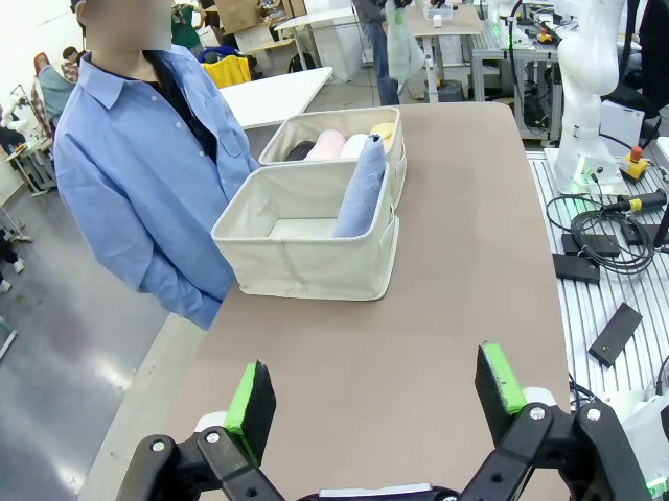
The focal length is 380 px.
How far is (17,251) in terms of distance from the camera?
3.213 meters

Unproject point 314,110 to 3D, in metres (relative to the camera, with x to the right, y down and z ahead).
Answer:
(-0.195, -1.479, 3.660)

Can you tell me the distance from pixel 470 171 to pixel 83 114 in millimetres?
800

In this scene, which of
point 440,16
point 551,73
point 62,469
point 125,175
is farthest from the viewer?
point 440,16

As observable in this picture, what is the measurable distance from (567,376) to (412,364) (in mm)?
231

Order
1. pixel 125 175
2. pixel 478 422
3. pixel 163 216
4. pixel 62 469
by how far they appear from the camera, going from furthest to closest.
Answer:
pixel 62 469 → pixel 163 216 → pixel 125 175 → pixel 478 422

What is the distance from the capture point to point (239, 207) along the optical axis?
710mm

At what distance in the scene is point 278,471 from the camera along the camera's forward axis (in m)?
0.451

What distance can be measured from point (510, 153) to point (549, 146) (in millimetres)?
1926

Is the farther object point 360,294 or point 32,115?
point 32,115

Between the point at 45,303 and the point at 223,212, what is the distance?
2.735 metres

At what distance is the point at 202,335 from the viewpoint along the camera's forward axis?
186.1cm

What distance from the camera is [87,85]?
0.490 m

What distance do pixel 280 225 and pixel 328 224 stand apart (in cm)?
11.1

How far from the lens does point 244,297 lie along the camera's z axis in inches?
27.31

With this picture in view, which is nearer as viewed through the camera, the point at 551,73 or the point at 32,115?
the point at 551,73

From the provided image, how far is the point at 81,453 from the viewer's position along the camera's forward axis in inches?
56.62

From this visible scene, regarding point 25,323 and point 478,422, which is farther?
point 25,323

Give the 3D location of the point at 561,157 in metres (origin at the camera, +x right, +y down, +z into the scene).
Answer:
(0.661, -0.284, 0.931)

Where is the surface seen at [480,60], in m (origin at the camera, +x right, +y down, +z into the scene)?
(0.969, -1.289, 2.136)

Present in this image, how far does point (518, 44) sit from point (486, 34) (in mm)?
474

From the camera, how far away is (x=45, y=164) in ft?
12.218

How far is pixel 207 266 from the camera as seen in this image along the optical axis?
2.359 ft
